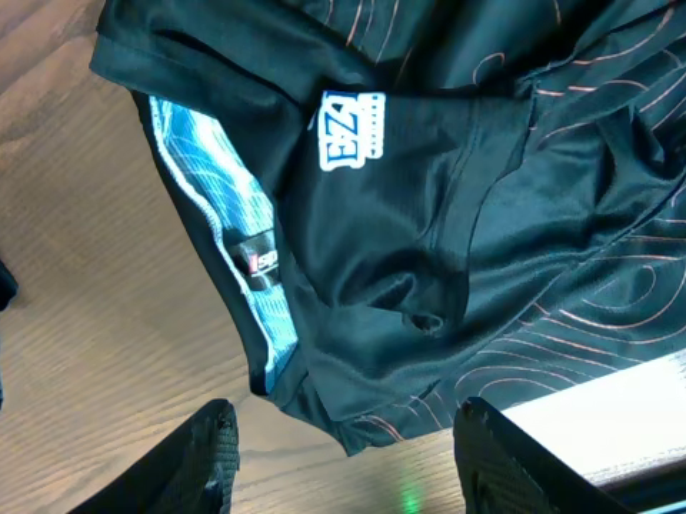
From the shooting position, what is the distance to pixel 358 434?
0.293 meters

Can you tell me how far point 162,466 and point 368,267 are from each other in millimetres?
148

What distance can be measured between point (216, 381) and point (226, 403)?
0.211 metres

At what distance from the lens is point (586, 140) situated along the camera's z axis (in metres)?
0.197

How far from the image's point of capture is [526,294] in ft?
0.778

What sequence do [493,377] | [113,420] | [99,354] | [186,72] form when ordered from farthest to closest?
1. [113,420]
2. [99,354]
3. [493,377]
4. [186,72]

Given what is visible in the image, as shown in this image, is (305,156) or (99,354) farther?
(99,354)

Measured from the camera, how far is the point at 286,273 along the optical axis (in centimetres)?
23.5

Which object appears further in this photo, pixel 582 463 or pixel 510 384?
pixel 582 463

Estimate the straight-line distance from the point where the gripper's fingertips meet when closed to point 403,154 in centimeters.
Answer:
12.4

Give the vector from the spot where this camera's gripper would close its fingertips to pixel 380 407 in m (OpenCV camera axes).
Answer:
(0.023, 0.056, 0.182)

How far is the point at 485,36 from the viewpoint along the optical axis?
0.177m

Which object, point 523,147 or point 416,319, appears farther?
point 416,319

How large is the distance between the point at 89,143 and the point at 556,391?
0.284 m

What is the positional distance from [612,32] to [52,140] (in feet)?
0.812

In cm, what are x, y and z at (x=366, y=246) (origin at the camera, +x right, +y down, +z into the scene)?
(1.0, -0.5, 20.3)

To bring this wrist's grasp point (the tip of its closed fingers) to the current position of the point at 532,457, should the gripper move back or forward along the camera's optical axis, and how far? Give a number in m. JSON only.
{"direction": "back", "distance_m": 0.028}

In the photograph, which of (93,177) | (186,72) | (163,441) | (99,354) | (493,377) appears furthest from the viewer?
(99,354)

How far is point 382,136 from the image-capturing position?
7.36 inches

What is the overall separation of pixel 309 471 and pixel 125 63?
0.280 meters

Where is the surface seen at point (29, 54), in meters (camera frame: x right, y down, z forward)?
(-0.137, -0.089, 0.202)

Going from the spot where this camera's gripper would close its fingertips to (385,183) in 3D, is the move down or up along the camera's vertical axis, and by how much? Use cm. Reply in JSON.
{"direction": "up", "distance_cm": 6.4}

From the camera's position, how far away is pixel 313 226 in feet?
0.652

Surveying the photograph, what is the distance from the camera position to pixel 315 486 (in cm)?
33.8

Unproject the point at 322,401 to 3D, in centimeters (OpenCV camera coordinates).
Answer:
(-1.2, 8.5, 27.2)

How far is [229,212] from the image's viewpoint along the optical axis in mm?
230

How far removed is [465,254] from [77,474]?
345 millimetres
